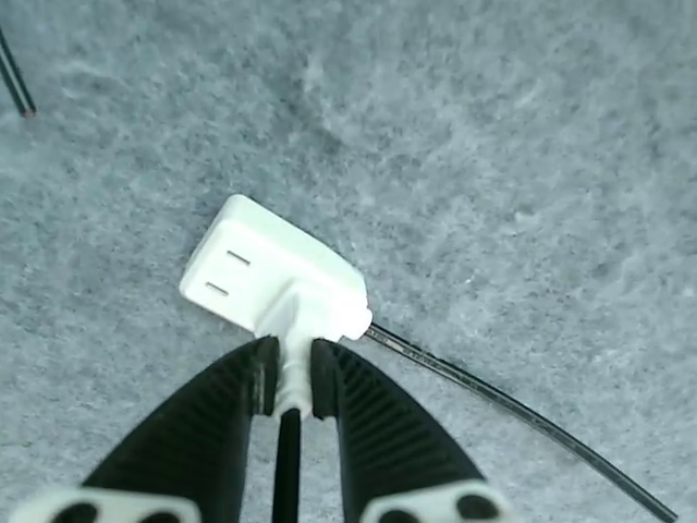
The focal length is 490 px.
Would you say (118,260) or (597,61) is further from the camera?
(118,260)

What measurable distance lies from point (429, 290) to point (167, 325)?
0.098m

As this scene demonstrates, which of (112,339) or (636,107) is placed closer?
(636,107)

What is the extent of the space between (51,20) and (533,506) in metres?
0.265

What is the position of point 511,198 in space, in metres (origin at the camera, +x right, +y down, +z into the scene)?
(0.053, -0.018, 0.155)

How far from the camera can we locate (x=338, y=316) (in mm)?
160

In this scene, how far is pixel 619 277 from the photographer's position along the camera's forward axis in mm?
167

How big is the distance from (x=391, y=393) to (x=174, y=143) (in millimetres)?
99

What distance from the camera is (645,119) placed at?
0.141 m

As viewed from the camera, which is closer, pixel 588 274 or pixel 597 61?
pixel 597 61

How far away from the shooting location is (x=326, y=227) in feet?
0.535

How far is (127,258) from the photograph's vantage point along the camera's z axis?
17.1 centimetres

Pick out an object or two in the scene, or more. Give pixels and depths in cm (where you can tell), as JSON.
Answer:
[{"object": "white two-prong plug", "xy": [289, 387], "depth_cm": 12.0}, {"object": "white outlet socket", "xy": [272, 277], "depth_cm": 15.5}, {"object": "black cord", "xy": [512, 410]}]

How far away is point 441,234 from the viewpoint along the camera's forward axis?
16.3cm

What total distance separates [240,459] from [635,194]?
0.136 m

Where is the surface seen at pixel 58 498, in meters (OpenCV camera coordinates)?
(-0.042, 0.035, 0.072)

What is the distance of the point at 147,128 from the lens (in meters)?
0.148

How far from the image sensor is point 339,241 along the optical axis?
165 millimetres
